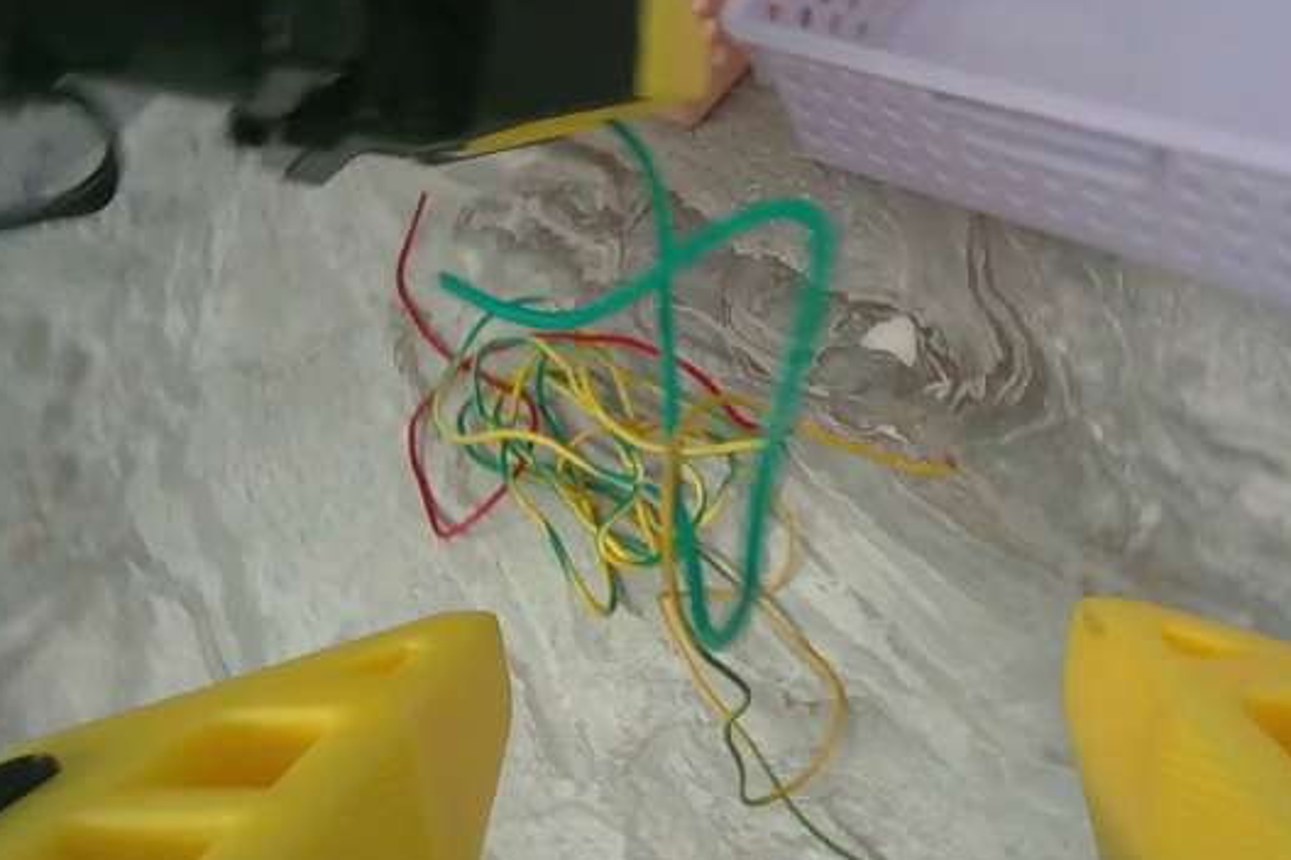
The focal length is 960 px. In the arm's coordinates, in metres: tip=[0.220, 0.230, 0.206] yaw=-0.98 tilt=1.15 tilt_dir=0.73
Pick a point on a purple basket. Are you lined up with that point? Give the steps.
Purple basket: at (1162, 191)
Going straight down, the gripper lands: below the picture
Gap right in the picture ≈ 0.080 m
Gap up in the picture ≈ 0.174 m
Picture right, in the arm's axes = (cos(yaw), sin(yaw)) = (cos(-0.98), sin(-0.98)) = (0.557, -0.830)
Picture up, in the arm's axes = (-sin(yaw), cos(yaw)) = (0.830, 0.557)
Move = gap right * picture right + gap up * picture up = 0.080 * (0.557, -0.830) + 0.174 * (0.830, 0.557) = (0.189, 0.031) m
New position = tip + move = (0.220, 0.230) + (0.189, 0.031) = (0.409, 0.261) m
Distance to move = sqrt(0.189^2 + 0.031^2) = 0.192 m
Lined up (within 0.02 m)? 0.192 >= 0.02, so no
